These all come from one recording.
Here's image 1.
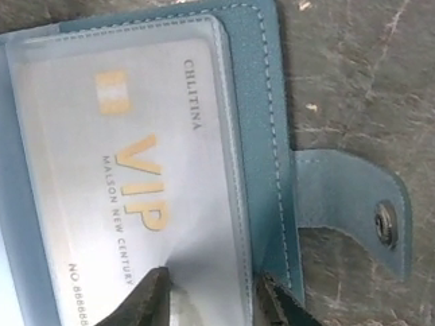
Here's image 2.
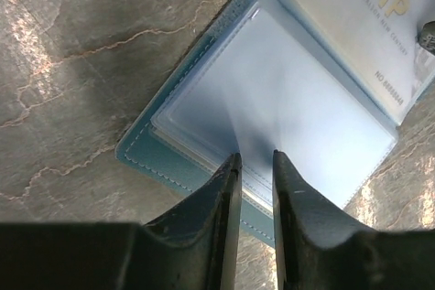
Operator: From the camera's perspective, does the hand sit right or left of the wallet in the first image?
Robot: right
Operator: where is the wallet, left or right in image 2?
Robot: right
